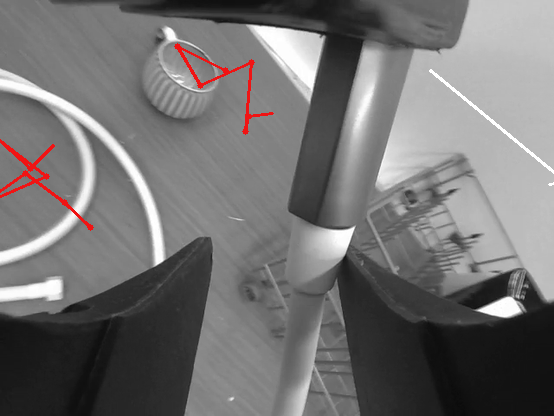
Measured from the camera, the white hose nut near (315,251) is 12 centimetres away.
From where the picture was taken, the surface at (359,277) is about 10 centimetres away.
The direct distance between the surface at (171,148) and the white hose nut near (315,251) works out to 42 centimetres.
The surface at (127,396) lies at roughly 7 centimetres from the camera.
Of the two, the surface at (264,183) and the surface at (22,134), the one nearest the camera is the surface at (22,134).
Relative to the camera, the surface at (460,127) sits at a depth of 63 centimetres.
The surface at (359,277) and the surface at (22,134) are 44 centimetres apart.
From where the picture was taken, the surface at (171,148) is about 49 centimetres away.
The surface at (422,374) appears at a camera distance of 6 centimetres.
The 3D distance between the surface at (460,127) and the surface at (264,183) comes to 38 centimetres.
